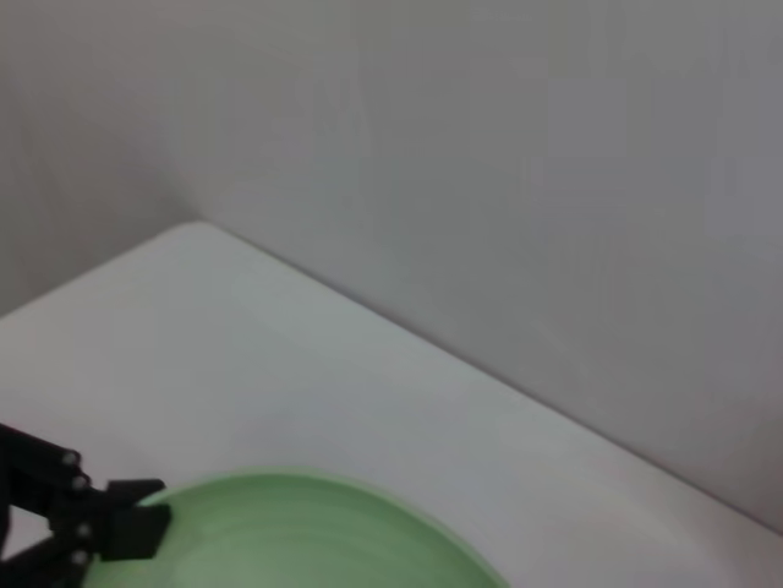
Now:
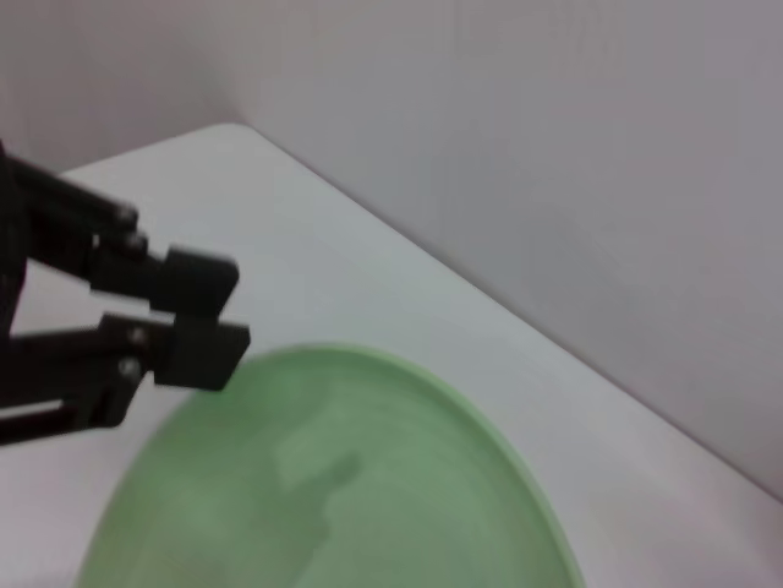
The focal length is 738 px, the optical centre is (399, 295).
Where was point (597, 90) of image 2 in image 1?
[503, 166]
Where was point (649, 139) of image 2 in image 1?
[556, 203]
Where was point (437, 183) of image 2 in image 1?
[384, 257]
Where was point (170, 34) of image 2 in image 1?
[122, 150]
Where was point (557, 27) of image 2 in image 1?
[458, 117]
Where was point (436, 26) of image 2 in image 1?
[355, 124]
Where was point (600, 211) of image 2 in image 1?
[529, 268]
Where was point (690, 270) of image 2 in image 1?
[617, 312]
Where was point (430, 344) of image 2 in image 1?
[401, 410]
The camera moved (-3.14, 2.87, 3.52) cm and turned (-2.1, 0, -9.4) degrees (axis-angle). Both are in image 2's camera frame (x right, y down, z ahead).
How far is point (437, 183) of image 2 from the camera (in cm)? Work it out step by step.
Match in image 1: (384, 257)
Lens distortion: small
Without the rotation = (384, 257) rotated by (2.1, 0, 9.4) degrees = (393, 228)
Disparity in y = 228 − 183 = 45 px
Pixels from centre = 228 − 295 = -67 px
Depth = (focal length × move down − pixels from centre × move ahead) ÷ disparity = (738 × 2.87 − (-67) × 3.52) ÷ 45 = (2118.06 − (-235.84)) ÷ 45 = 2353.9 ÷ 45 = 52.3 cm
